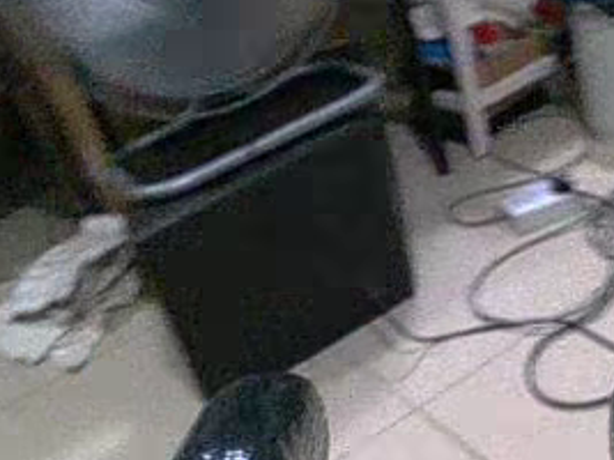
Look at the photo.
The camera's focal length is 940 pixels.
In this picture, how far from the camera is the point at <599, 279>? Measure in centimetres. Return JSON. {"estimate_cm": 133.4}
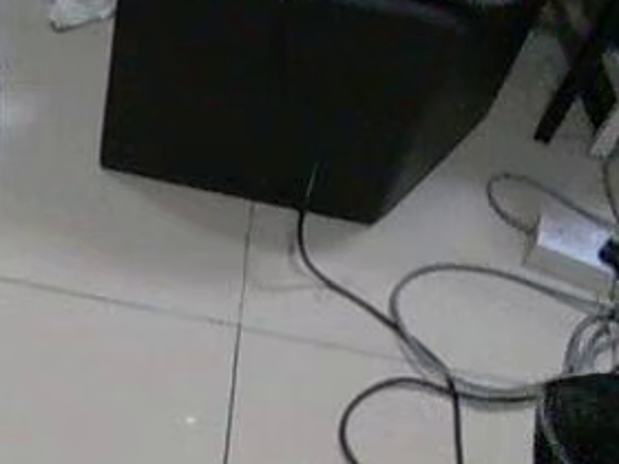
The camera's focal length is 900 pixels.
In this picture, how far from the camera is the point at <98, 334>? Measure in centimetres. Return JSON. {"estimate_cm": 95.6}
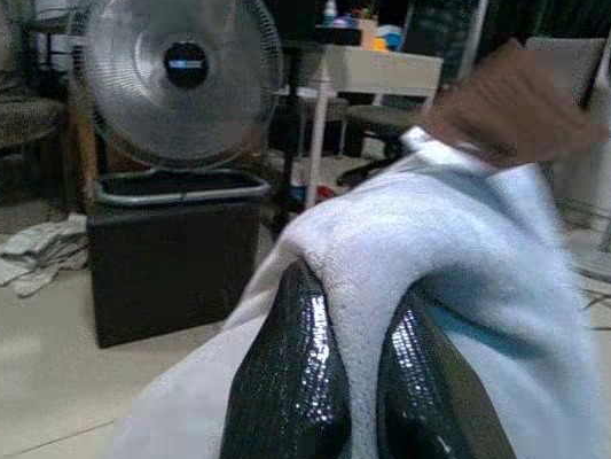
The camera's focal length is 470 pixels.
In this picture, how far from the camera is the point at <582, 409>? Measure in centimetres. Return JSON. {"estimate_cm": 11.6}
